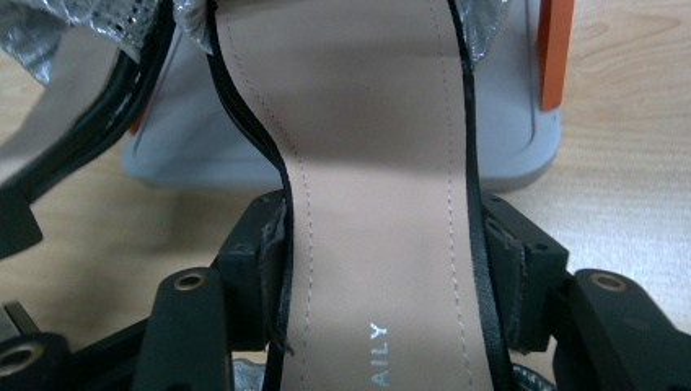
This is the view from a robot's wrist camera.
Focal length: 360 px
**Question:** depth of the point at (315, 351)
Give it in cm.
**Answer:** Around 7.1 cm.

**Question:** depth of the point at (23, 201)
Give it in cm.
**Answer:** Around 11.7 cm.

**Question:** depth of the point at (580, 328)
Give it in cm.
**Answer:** Around 6.0 cm.

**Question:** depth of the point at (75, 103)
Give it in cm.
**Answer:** Around 12.8 cm.

